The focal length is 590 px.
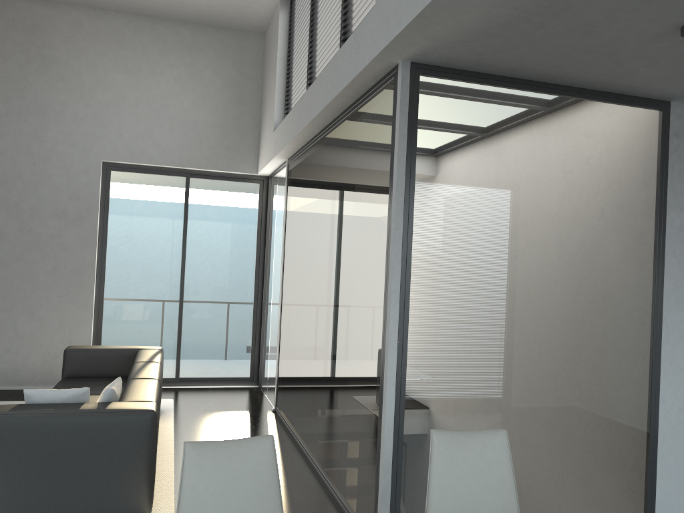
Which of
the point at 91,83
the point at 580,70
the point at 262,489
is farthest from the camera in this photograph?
the point at 91,83

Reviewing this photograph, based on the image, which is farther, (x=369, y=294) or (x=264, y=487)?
(x=369, y=294)

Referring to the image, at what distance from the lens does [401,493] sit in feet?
10.5

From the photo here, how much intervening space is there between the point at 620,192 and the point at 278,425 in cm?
378

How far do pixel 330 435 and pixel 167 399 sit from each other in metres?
3.08

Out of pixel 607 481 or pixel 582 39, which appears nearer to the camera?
pixel 582 39

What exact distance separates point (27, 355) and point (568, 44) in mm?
6500

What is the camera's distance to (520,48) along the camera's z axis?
2.95 m

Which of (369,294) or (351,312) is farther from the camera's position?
(351,312)

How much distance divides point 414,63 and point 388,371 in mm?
1676

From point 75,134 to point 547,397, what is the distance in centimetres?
600

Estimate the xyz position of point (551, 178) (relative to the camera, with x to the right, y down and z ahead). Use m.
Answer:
(1.22, -0.45, 3.46)

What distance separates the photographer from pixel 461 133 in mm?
3303

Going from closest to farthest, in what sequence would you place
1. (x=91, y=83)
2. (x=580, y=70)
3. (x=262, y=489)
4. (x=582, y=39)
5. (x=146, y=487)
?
1. (x=262, y=489)
2. (x=582, y=39)
3. (x=580, y=70)
4. (x=146, y=487)
5. (x=91, y=83)

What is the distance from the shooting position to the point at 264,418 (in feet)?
19.7

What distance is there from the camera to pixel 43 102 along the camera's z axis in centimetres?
686

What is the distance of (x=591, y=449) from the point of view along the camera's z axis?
11.6ft

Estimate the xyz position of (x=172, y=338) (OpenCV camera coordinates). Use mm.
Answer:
(-2097, 1013, 7334)

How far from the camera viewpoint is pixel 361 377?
3598mm

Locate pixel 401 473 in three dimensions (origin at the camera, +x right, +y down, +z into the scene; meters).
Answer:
(0.32, 1.17, 3.19)

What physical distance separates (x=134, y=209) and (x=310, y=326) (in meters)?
3.39

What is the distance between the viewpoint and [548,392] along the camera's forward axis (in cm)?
345

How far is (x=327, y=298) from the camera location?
447 centimetres
